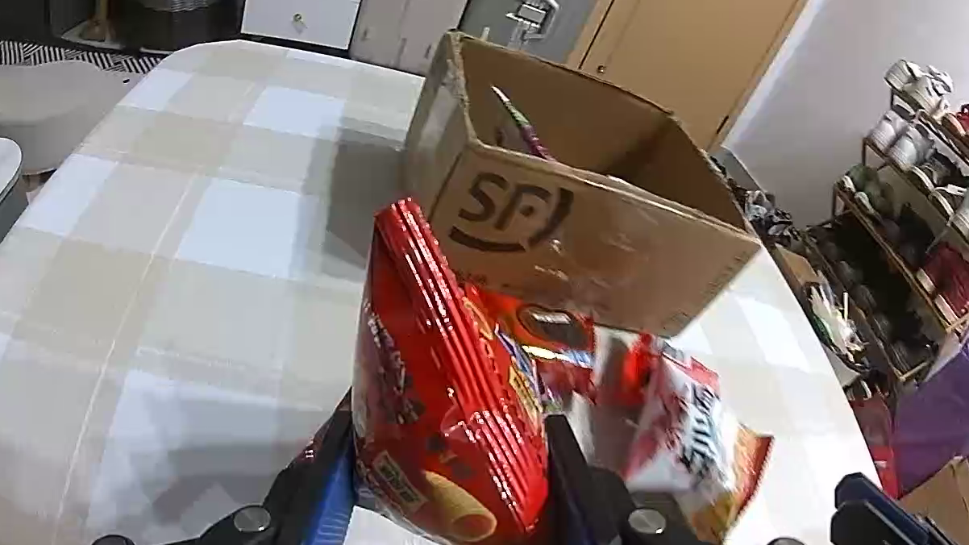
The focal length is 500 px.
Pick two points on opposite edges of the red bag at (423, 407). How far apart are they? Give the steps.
Physical span ≈ 4.1 cm
Edge pixels: (353, 417), (538, 392)
Apparent span = √((538 − 353)² + (417 − 392)²) = 187 px
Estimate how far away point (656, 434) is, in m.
0.26
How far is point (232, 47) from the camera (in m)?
0.51
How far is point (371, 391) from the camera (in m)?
0.10
